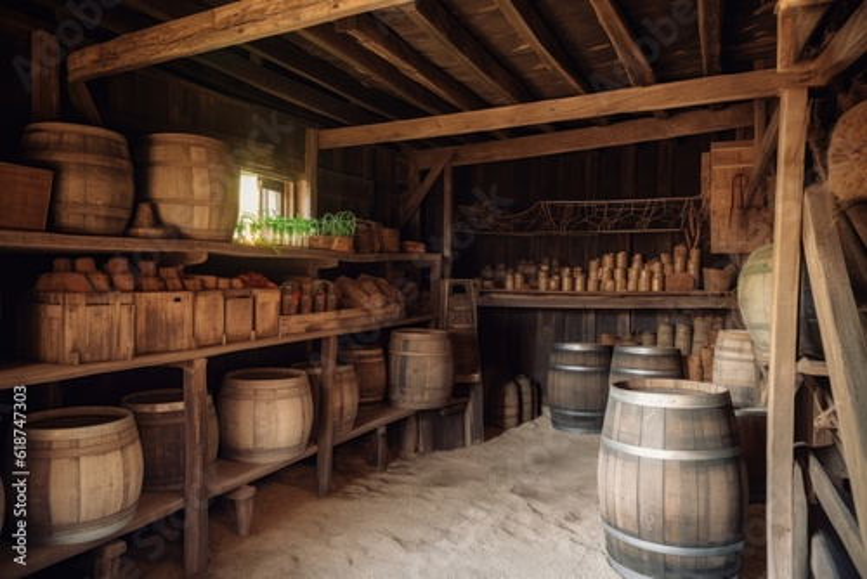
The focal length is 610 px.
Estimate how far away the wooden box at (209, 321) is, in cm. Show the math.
Endpoints: (208, 290), (208, 346)
Actual size ≈ 31.7 cm
Size in the image = 346 − 290 = 56 px
Distance = focal length × actual size ÷ size in the image = 610 × 31.7 ÷ 56 = 345.3 cm
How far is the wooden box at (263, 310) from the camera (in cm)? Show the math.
Endpoints: (265, 288), (269, 337)
Actual size ≈ 31.5 cm
Size in the image = √((269 − 265)² + (337 − 288)²) = 49 px
Distance = focal length × actual size ÷ size in the image = 610 × 31.5 ÷ 49 = 392.1 cm
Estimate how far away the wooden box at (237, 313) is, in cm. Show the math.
Endpoints: (239, 290), (239, 341)
Actual size ≈ 31.6 cm
Size in the image = 341 − 290 = 51 px
Distance = focal length × actual size ÷ size in the image = 610 × 31.6 ÷ 51 = 378.0 cm
